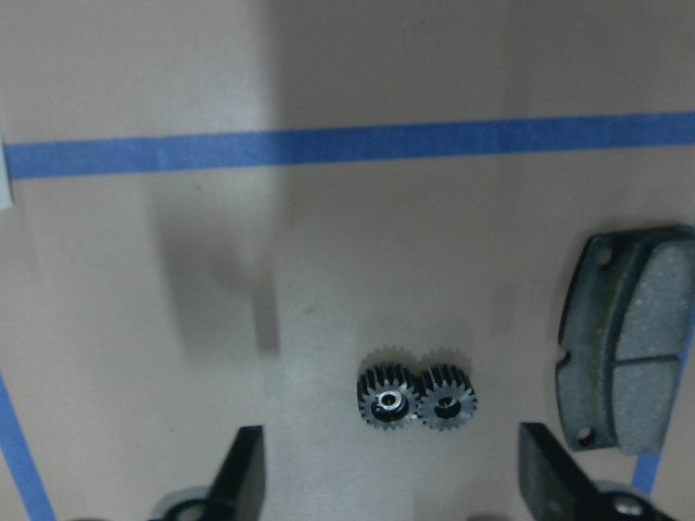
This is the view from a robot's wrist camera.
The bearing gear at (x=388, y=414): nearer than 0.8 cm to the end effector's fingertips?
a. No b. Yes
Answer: a
